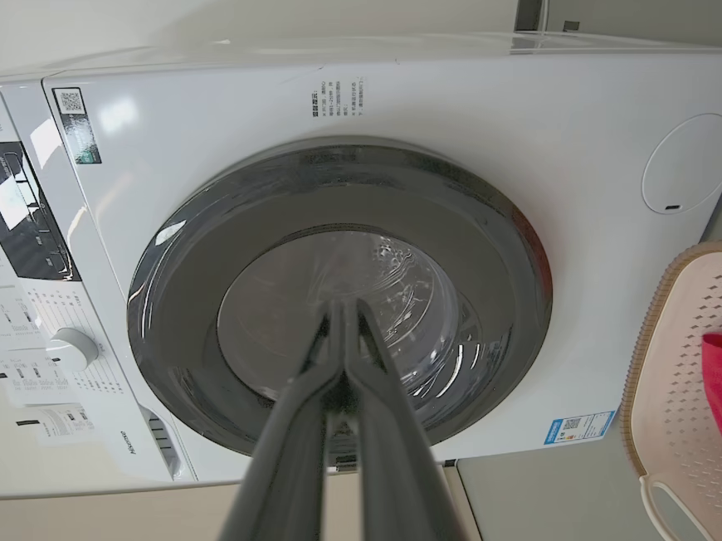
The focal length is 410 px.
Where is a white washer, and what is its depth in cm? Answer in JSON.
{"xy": [519, 156], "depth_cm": 38.0}
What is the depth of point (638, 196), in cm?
40.8
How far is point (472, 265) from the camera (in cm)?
40.8
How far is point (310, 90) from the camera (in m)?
0.342
